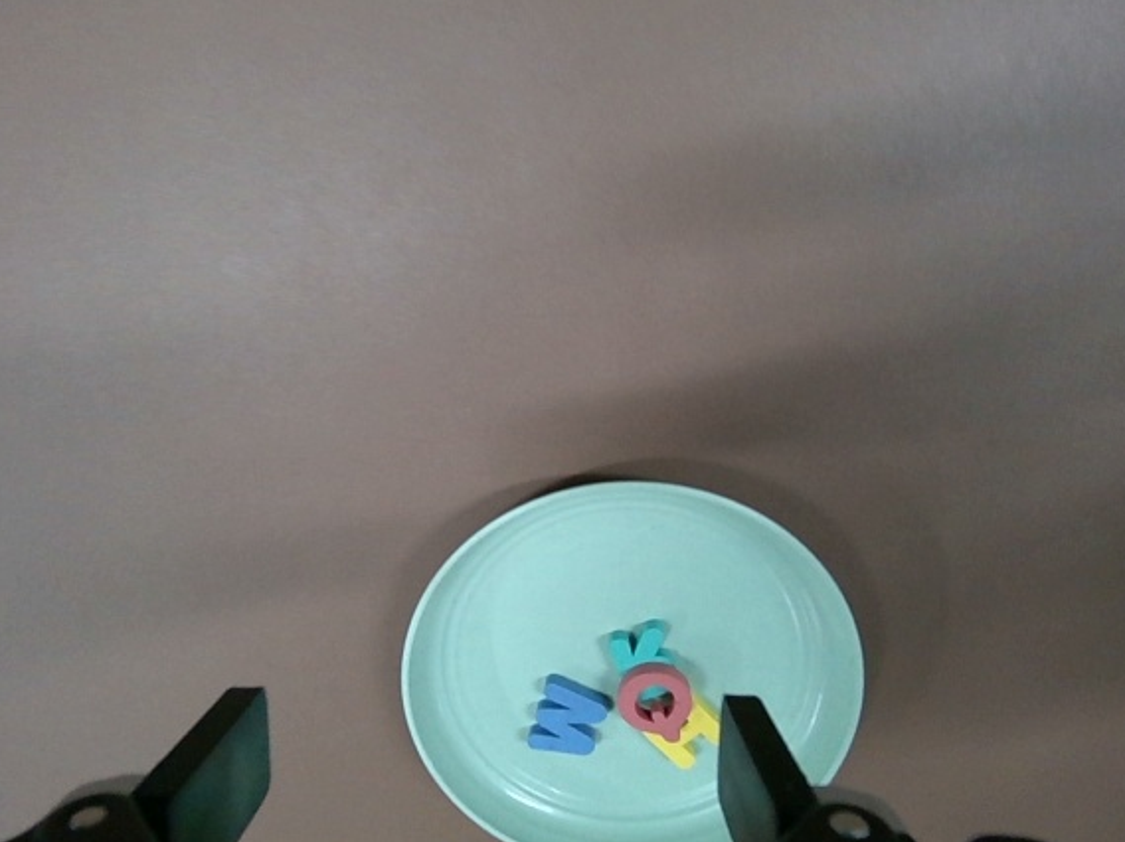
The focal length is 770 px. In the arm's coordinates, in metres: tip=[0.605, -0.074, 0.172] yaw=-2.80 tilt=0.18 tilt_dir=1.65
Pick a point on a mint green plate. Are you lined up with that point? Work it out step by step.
Mint green plate: at (580, 564)
Where the gripper would land: (535, 499)
Gap right in the picture ~ 0.018 m
Gap up in the picture ~ -0.038 m
Picture right, in the arm's axes = (cos(yaw), sin(yaw)) = (cos(-2.80), sin(-2.80)) = (-0.942, -0.335)
Picture up, in the arm's axes = (-sin(yaw), cos(yaw)) = (0.335, -0.942)
Move = gap right * picture right + gap up * picture up = 0.018 * (-0.942, -0.335) + (-0.038) * (0.335, -0.942) = (-0.030, 0.030) m
New position = tip + move = (0.605, -0.074) + (-0.030, 0.030) = (0.575, -0.044) m
Distance to move = sqrt((-0.030)**2 + 0.030**2) = 0.042 m
Lined up (within 0.02 m)? 0.042 >= 0.02, so no
